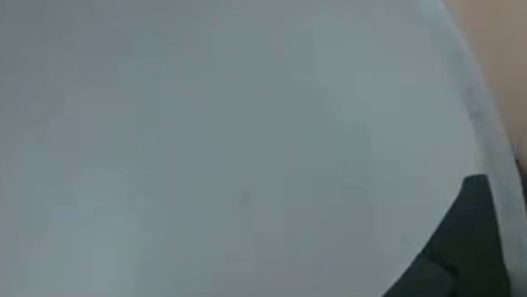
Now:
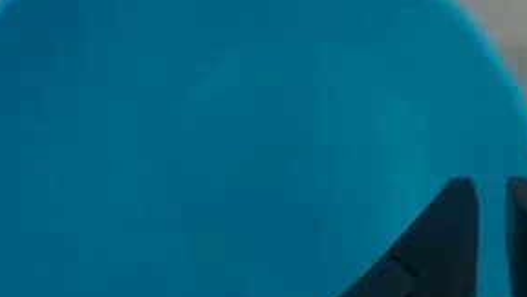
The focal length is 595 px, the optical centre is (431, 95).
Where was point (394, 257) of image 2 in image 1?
on the gripper
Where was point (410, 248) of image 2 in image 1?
on the gripper
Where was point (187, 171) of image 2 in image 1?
out of view
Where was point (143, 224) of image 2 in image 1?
out of view
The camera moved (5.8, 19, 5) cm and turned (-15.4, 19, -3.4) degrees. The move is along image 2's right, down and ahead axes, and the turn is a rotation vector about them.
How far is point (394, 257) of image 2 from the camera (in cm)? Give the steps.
Same point in image 1: it moves with the camera, so can't triangulate
Depth by eye ≈ 7.2 cm
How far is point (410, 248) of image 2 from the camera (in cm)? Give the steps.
Same point in image 1: it moves with the camera, so can't triangulate
Depth by eye ≈ 7.4 cm
